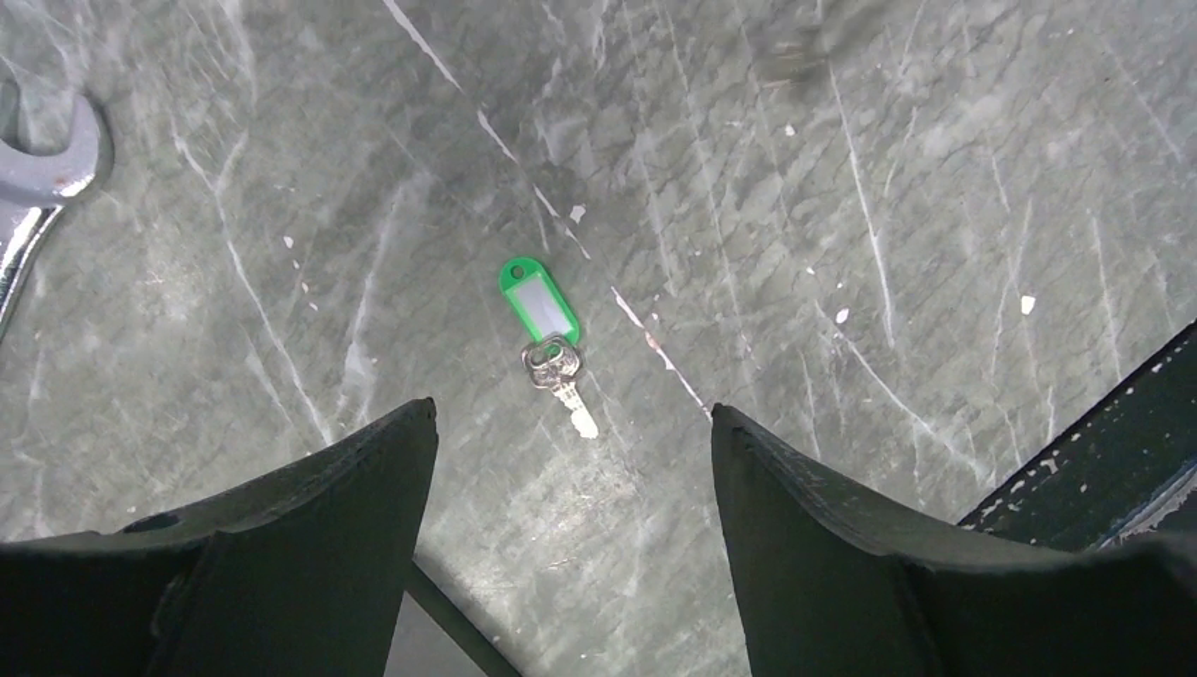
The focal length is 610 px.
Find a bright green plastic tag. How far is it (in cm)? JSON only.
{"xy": [530, 289], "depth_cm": 27.8}
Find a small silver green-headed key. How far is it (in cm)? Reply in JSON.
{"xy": [551, 356], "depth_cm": 28.4}
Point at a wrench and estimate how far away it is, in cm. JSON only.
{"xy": [43, 182], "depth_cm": 24.3}
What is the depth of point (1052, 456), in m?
0.330
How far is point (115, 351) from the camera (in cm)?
25.9
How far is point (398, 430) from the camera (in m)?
0.122
